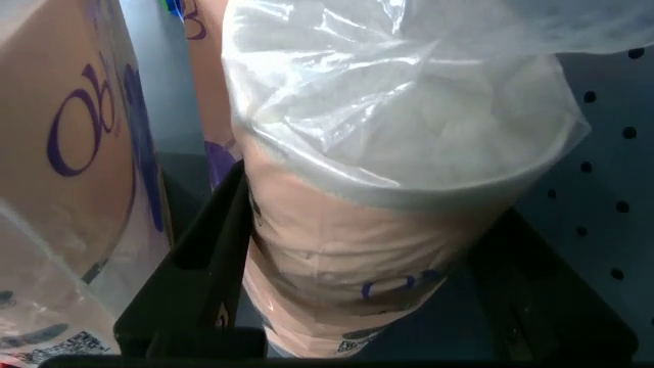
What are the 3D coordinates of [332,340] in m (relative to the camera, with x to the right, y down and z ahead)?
(0.004, 0.058, 0.125)

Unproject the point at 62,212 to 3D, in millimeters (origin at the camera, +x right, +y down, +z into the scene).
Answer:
(-65, 7, 86)

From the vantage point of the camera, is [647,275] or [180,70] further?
[180,70]

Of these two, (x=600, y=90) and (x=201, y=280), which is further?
(x=600, y=90)

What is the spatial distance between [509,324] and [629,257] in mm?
130

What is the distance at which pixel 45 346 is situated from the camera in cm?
11.6

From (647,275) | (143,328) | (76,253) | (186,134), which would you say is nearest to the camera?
(143,328)

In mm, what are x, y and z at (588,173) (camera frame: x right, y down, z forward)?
(141, -7, 176)

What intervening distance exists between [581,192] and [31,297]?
0.780ft

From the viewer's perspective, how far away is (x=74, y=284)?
0.326 ft

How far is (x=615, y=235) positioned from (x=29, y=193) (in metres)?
0.23

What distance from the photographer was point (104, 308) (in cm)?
11.6

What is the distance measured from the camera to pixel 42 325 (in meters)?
0.11

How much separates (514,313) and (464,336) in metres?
0.15

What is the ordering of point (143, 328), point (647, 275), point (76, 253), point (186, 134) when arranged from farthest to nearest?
point (186, 134) > point (647, 275) > point (76, 253) > point (143, 328)

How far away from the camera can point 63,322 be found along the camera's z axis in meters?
0.11

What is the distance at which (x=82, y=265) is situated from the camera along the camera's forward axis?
9.8 centimetres

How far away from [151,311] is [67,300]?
0.05 metres

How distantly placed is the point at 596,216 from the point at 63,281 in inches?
9.07

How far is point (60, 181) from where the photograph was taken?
8.4cm

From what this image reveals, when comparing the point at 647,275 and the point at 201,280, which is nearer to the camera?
the point at 201,280

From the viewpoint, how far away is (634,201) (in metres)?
0.16

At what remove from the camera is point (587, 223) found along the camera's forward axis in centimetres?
17.7
